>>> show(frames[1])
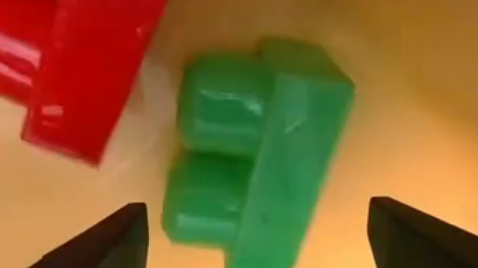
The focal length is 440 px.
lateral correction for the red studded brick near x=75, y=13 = left 3.6 centimetres
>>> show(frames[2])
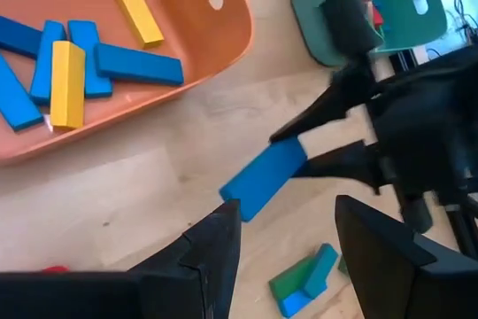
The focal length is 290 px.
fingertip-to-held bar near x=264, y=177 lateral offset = left 0.5 centimetres
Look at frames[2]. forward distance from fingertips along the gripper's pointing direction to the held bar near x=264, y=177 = 10.6 centimetres
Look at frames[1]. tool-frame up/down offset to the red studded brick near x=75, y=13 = up 5.0 centimetres
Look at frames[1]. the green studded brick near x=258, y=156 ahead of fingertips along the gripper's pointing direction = 0.7 centimetres
